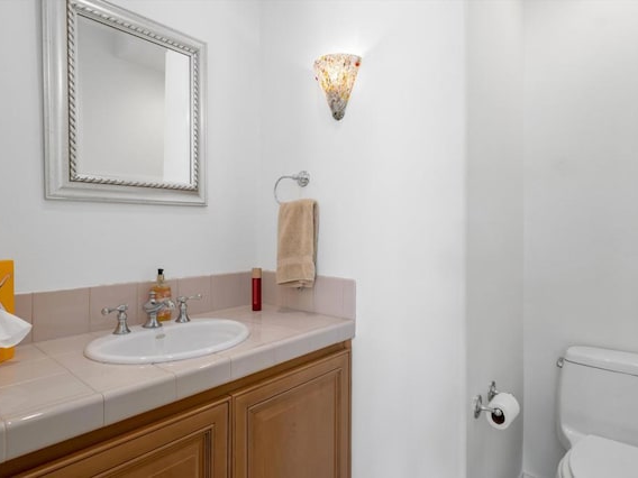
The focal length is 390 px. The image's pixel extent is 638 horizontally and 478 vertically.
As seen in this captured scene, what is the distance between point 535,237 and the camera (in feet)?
5.81

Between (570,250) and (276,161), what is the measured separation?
132 cm

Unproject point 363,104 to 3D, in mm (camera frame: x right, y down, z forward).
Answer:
(166, -506, 1481)

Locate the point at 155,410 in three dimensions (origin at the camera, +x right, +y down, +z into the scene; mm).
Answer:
(-385, 403, 911)

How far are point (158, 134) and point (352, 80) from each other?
76cm

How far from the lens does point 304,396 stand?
1.30 metres

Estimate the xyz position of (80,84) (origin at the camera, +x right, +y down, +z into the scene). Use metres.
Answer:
(-0.79, -0.51, 1.26)

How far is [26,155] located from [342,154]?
106 cm

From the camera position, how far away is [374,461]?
4.79ft

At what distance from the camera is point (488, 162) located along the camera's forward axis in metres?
1.42

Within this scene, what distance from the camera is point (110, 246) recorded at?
1345mm

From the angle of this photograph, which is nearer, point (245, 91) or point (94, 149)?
point (94, 149)

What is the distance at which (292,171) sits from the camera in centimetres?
173

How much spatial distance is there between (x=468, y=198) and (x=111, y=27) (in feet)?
4.42

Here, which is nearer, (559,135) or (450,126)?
(450,126)

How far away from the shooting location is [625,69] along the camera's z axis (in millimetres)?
1570

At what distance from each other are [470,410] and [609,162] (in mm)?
1135

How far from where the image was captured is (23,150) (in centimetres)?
115

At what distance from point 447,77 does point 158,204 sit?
112cm

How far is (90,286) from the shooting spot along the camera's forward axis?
1291mm

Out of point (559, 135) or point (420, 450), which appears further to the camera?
point (559, 135)
